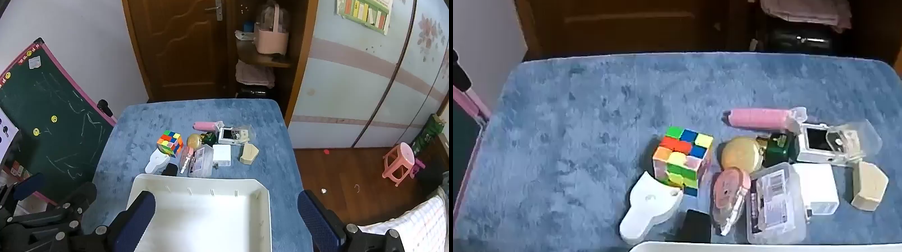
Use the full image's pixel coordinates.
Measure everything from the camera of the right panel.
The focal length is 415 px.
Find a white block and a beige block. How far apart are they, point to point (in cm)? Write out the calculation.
White block: at (817, 190), depth ~ 45.0 cm
Beige block: at (869, 186), depth ~ 45.1 cm
Difference across the image ~ 7.0 cm
Depth difference = 45.1 - 45.0 = 0.1 cm
Total distance = sqrt(difference across the image**2 + depth difference**2) = sqrt(7.0**2 + 0.1**2) = 7.0 cm
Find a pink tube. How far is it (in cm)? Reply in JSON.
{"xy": [764, 119], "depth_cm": 51.4}
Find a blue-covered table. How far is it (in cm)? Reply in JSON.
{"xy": [552, 200], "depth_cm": 49.4}
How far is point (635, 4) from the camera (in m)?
1.478
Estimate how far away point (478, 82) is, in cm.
127.5
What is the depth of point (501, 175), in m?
0.520
